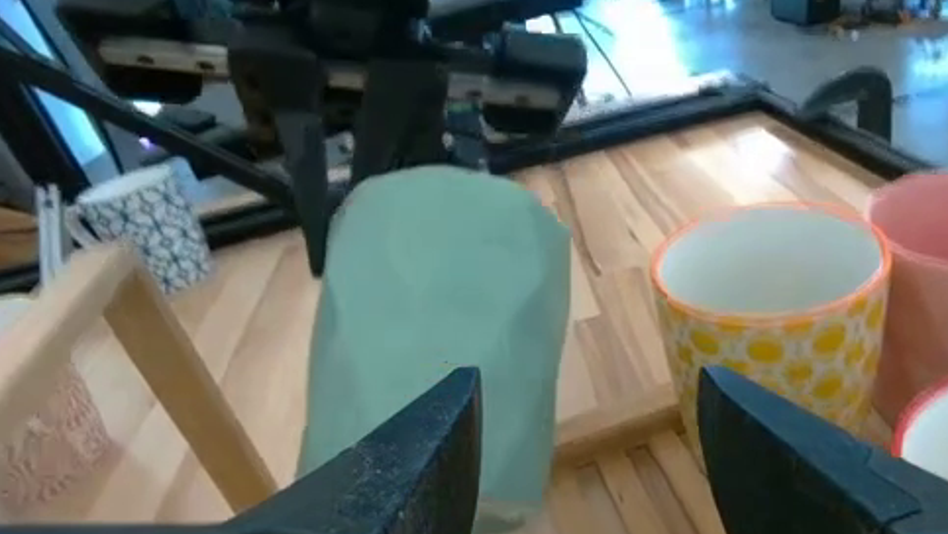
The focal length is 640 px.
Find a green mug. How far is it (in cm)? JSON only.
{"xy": [438, 334], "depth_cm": 18.1}
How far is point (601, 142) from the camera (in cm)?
69.6
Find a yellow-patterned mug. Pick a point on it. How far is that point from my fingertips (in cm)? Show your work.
Where the fingertips would meet: at (597, 390), depth ~ 10.9 cm
Yellow-patterned mug: at (770, 326), depth ~ 20.7 cm
Ahead = object depth - fingertip depth = 20.7 - 10.9 = 9.8 cm
Right of the fingertips ~ 6.6 cm
Down from the fingertips ~ -0.4 cm
Straight-line distance = sqrt(ahead**2 + right**2 + down**2) = sqrt(9.8**2 + 6.6**2 + (-0.4)**2) = 11.8 cm
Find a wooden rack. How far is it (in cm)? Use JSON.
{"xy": [150, 346], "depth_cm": 24.1}
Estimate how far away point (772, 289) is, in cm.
26.0
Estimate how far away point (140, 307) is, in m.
0.23
